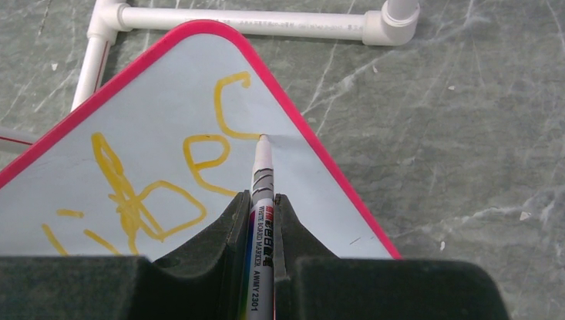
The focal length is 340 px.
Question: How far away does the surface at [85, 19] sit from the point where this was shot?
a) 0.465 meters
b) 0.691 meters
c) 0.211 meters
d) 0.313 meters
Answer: a)

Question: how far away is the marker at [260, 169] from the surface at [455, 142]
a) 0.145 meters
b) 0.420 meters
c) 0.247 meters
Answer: c)

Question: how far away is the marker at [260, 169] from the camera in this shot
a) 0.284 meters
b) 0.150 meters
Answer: b)

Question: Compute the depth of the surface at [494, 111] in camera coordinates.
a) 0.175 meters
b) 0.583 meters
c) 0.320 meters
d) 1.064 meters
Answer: c)

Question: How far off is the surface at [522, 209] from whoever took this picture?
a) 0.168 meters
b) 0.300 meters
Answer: b)

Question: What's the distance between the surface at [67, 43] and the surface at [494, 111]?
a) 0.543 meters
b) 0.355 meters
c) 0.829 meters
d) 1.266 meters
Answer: a)

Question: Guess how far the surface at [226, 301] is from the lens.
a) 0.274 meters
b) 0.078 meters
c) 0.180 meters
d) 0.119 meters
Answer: b)

